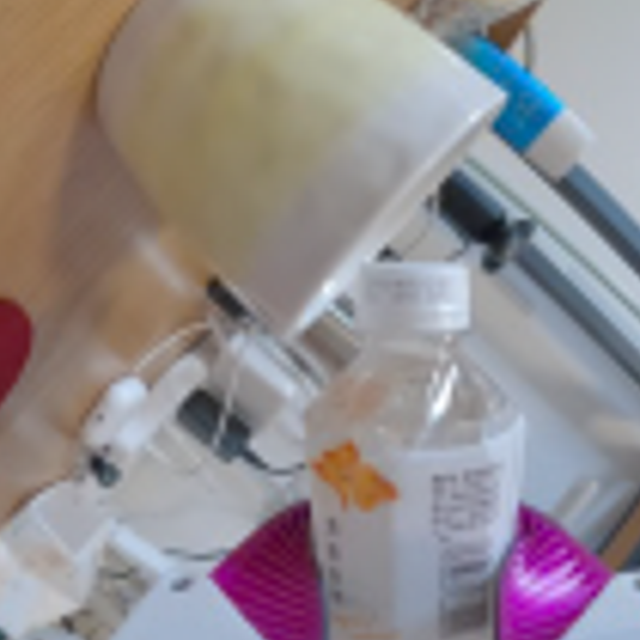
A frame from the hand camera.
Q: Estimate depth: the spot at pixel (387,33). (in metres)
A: Estimated at 0.10 metres.
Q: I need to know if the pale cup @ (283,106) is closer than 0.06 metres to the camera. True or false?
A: False
